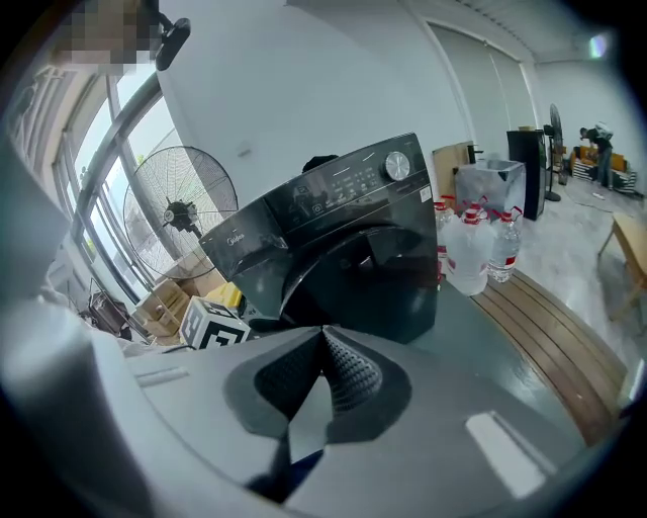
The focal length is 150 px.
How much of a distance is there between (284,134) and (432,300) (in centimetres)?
124.7

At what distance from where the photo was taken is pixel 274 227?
315mm

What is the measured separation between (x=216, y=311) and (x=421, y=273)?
0.529 m

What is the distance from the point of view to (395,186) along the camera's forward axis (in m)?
0.321

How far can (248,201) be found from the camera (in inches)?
39.43

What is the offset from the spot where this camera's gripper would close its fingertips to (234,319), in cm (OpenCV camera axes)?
(-12.1, 4.0, 8.6)

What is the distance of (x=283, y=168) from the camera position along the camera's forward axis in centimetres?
94.4

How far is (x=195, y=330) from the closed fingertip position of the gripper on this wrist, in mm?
171

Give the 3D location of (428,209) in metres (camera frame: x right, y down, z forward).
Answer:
(0.287, -0.122, 0.363)

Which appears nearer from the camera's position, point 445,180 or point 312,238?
point 312,238

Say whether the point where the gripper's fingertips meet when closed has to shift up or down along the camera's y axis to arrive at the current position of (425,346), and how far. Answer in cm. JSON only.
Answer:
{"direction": "down", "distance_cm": 40.7}

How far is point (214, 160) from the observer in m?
0.662

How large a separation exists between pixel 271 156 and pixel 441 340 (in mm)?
1471

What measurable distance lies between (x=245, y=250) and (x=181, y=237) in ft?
2.789

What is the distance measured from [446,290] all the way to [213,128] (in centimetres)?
186.1

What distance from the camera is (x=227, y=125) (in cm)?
74.6

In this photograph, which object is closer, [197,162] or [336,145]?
[197,162]

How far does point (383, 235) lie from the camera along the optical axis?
34.9 cm

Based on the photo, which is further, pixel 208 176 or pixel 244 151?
pixel 244 151

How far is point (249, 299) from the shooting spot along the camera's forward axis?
40.6 centimetres

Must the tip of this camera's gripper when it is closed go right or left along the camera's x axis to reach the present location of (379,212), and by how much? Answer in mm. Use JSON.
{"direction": "right", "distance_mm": 140}

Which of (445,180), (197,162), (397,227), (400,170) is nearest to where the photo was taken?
(400,170)

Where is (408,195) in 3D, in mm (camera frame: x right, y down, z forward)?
(212, -146, 336)

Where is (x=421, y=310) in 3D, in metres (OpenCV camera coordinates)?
(0.397, 0.225, 0.539)

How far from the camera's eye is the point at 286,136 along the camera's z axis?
0.849 meters

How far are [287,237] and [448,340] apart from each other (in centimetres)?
87.8

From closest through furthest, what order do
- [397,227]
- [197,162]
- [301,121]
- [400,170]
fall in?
[400,170], [397,227], [197,162], [301,121]
